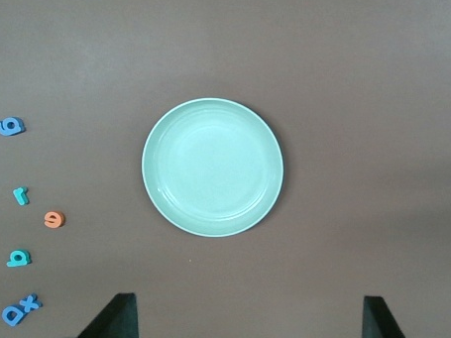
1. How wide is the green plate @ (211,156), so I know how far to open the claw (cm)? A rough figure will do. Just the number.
20
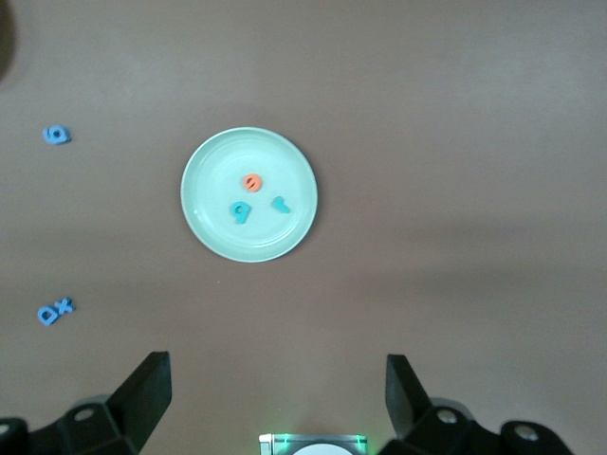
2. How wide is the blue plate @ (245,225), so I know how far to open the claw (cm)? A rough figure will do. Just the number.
20
